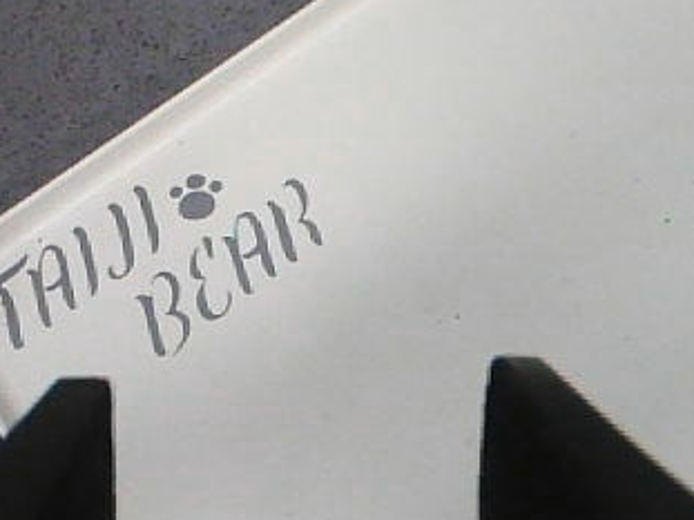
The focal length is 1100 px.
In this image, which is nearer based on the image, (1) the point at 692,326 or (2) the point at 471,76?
(1) the point at 692,326

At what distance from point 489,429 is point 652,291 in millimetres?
309

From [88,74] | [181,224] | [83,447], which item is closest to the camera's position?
[83,447]

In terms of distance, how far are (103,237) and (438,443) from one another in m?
0.15

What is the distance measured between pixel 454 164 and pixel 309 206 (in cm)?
5.9

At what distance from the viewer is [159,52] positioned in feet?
1.53

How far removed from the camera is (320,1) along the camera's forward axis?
0.45m

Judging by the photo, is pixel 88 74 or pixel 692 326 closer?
pixel 692 326

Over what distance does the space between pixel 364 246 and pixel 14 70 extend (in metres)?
0.18

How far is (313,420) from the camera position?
409 mm

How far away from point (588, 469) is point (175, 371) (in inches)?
13.26

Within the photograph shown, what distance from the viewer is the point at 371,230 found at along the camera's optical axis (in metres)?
0.43

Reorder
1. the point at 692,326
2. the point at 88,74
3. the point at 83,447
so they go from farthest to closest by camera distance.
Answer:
1. the point at 88,74
2. the point at 692,326
3. the point at 83,447

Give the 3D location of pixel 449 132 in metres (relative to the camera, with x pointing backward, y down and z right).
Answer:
(-0.437, -0.051, 0.041)

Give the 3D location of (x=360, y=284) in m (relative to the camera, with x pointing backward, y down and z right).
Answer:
(-0.423, 0.009, 0.005)

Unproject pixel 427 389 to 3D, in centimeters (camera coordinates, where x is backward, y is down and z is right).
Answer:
(-40.8, 4.7, 2.9)

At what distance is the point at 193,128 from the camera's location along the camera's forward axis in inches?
17.63

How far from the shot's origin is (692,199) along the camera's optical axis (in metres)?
0.42

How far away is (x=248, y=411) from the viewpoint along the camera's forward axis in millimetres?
413

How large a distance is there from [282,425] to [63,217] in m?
0.12

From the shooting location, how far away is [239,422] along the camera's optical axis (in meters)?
0.41

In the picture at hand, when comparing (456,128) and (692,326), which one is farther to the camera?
(456,128)

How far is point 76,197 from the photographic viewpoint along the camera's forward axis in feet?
1.45
